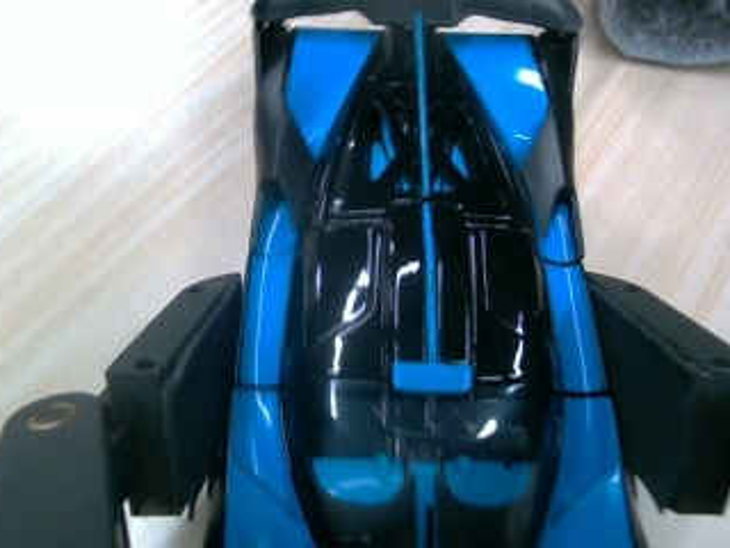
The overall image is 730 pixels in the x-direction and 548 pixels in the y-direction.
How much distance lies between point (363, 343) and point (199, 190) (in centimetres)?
7.1

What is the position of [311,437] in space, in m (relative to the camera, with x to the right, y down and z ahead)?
(-0.008, 0.024, 0.073)

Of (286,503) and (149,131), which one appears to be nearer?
(286,503)

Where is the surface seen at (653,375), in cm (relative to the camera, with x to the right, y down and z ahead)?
(4.0, 1.4, 6.8)

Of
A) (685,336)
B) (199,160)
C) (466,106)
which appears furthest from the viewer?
(199,160)

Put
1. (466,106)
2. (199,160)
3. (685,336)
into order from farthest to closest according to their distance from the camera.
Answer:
(199,160) > (466,106) > (685,336)

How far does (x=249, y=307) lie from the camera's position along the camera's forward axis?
0.08 metres

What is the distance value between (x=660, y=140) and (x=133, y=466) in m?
0.14

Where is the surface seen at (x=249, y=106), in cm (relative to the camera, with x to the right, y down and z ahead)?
(-3.2, -4.6, 13.5)

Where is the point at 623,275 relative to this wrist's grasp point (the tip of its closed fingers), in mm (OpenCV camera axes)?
(53, -7, 4)

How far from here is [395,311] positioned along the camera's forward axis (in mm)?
75

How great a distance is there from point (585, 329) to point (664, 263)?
56 millimetres

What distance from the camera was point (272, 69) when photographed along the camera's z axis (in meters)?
0.09

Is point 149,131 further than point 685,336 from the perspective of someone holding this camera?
Yes

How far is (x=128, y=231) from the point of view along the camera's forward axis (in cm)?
11.8

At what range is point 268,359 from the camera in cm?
7.8

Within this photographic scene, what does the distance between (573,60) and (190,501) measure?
10.2 cm

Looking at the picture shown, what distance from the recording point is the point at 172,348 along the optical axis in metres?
0.07

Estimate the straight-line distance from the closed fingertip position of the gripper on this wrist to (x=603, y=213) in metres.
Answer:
0.06

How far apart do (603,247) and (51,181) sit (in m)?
0.14

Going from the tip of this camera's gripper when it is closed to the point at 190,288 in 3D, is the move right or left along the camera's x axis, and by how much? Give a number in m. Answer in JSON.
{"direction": "left", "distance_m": 0.039}

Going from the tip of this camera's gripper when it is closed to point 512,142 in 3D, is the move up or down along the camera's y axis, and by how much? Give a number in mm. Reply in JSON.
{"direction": "up", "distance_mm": 30}

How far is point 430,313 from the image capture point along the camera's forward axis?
7.5 cm

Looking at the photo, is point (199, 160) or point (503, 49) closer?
point (503, 49)

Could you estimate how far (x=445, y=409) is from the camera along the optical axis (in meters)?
0.07

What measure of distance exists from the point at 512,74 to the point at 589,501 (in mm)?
72

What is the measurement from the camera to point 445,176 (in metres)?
0.08
